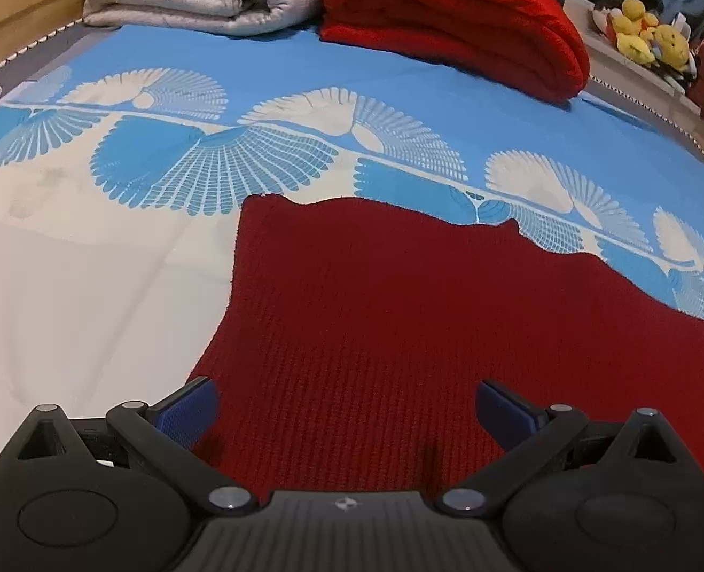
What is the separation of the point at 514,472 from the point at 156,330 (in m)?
0.248

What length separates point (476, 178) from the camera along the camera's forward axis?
0.448m

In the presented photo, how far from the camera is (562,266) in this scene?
0.325 meters

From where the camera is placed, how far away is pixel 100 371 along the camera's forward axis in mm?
222

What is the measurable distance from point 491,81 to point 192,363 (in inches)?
30.51

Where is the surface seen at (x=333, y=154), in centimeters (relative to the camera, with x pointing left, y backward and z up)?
(2.0, -41.4, 14.2)

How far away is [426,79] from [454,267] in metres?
0.494

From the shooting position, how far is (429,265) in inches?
11.33

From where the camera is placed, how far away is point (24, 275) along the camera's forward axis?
0.817 ft

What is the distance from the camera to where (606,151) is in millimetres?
630

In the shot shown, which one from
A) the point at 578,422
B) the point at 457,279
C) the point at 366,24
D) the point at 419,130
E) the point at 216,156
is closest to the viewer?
the point at 578,422

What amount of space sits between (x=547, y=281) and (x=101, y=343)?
34.7cm

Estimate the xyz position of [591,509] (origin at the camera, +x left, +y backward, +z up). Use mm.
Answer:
(-40, -50, -38)

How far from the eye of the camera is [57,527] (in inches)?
1.63

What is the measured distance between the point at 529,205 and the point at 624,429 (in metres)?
0.411

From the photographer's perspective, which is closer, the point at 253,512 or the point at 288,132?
the point at 253,512

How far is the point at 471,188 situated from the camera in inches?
16.97

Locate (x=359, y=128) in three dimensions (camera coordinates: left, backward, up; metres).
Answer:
(-0.010, -0.462, 0.193)

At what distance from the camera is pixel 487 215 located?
405mm

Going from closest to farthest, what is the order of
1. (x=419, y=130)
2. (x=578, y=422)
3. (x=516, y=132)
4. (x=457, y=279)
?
(x=578, y=422) < (x=457, y=279) < (x=419, y=130) < (x=516, y=132)

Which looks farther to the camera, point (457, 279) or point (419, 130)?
point (419, 130)

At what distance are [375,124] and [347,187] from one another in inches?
5.79

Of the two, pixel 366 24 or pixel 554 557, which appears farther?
pixel 366 24
